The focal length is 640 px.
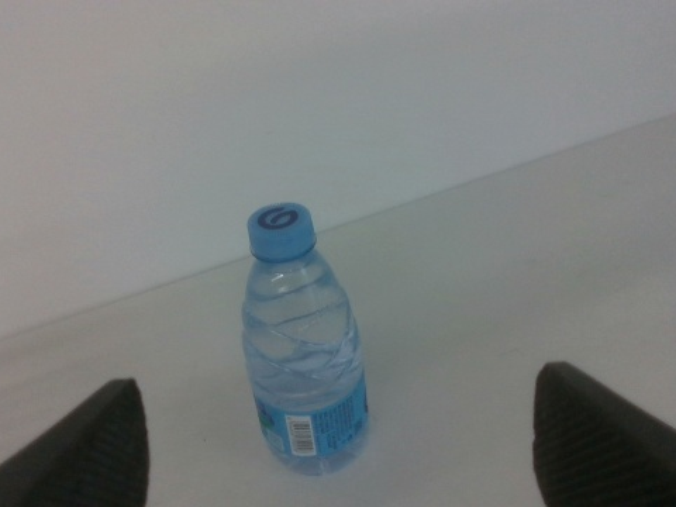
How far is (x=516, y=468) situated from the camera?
0.383 metres

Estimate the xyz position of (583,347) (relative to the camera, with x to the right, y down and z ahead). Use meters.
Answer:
(0.176, 0.067, 0.464)

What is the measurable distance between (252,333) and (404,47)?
0.321 m

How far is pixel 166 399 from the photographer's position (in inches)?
18.22

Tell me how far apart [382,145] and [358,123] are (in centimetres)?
3.5

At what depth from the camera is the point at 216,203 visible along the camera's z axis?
543mm

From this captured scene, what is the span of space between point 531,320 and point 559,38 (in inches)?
11.18

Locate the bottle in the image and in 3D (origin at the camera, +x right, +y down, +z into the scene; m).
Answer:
(304, 352), at (-0.017, 0.050, 0.318)

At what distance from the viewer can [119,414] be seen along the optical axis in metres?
0.102

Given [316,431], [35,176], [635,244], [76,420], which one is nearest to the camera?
[76,420]

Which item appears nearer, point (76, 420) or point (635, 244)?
point (76, 420)

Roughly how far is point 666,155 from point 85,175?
0.590 m

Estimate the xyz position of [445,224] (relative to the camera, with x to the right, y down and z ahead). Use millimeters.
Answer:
(106, -28, 628)

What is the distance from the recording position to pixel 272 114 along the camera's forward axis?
526 millimetres

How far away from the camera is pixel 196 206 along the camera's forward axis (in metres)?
0.537

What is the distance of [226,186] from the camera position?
0.539m

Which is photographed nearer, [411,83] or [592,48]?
[411,83]

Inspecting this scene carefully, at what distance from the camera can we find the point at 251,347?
339 millimetres
